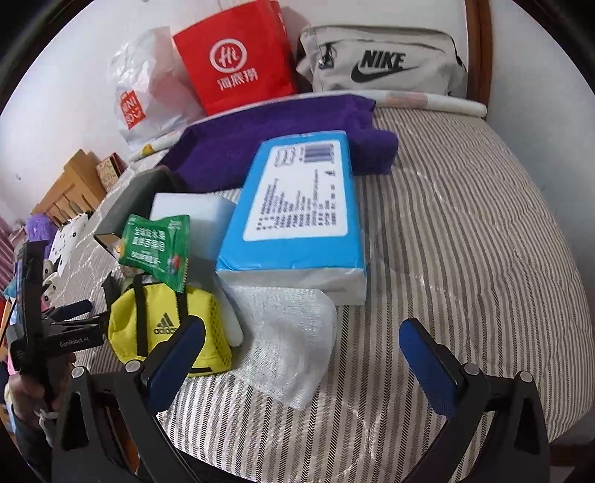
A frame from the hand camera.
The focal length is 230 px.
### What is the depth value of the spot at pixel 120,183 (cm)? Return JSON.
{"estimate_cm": 44.1}

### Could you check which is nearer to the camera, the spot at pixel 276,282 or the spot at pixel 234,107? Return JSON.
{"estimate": "spot at pixel 276,282"}

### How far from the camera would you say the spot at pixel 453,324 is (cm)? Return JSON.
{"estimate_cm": 13.8}

